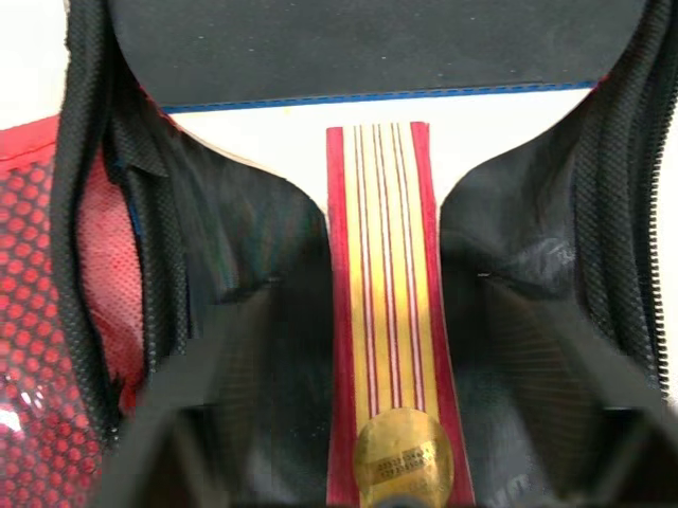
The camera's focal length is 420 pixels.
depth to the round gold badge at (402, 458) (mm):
84
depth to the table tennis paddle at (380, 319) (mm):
95
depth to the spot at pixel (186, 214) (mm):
118
